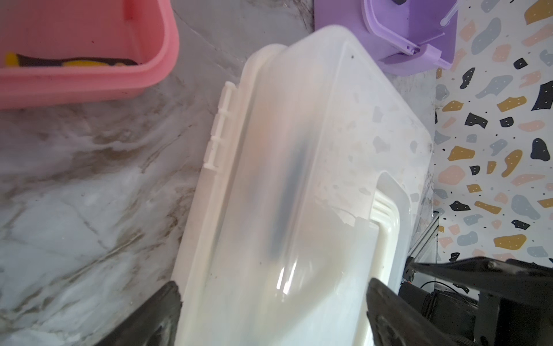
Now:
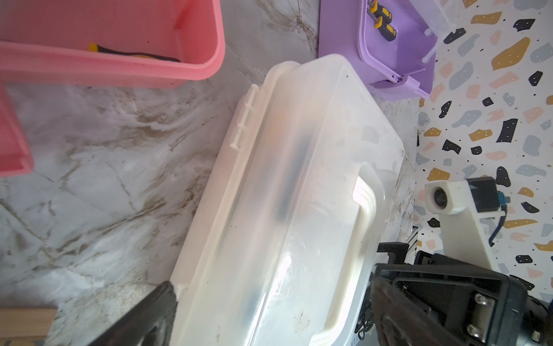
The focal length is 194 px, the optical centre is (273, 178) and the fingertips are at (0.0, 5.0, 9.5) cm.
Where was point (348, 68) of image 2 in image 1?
[354, 45]
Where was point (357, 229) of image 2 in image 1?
[377, 254]
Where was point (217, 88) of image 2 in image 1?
[192, 89]
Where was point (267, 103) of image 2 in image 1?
[247, 105]
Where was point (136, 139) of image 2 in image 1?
[95, 165]
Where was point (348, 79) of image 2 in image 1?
[354, 60]
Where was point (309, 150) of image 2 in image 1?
[306, 163]
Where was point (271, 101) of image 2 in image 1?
[251, 101]
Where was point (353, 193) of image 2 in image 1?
[370, 211]
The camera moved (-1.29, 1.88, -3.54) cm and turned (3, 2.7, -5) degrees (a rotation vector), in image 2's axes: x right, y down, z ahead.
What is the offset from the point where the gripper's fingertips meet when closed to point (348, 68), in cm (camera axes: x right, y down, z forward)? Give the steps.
Match in image 1: (354, 45)
Lens distortion: small
Corrected for the turn = (354, 45) rotated by (-3, -2.7, 5) degrees = (351, 68)
Shift in x = 351 - 348 = 3 px, too small to triangulate
Estimated depth ~ 12.5 cm
Right of the camera ~ 4.9 cm
Down from the camera ~ -6.7 cm
From the fingertips = (right, down, depth) - fingertips = (4.9, -6.7, 12.5) - (0.0, 5.0, 9.5) = (4.9, -11.7, 3.0) cm
Between the fingers? no
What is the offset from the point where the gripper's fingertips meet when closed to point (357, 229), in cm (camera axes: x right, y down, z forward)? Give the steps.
Match in image 1: (377, 254)
Lens distortion: small
Corrected for the turn = (377, 254) rotated by (-3, -2.7, 5) degrees = (360, 273)
Shift in y = 273 - 229 = 44 px
Pixels from centre = 273 - 178 = 95 px
Depth = (focal length * move down - pixels from centre * move ahead) / shift = (194 * 1.88 - 95 * (-3.54)) / 44 = (364.72 - (-336.3)) / 44 = 701.02 / 44 = 15.9 cm
Right of the camera ~ 6.9 cm
Down from the camera ~ 3.9 cm
From the fingertips = (right, down, depth) - fingertips = (6.9, 3.9, 15.9) - (0.0, 5.0, 9.5) = (6.9, -1.1, 6.4) cm
Between the fingers? no
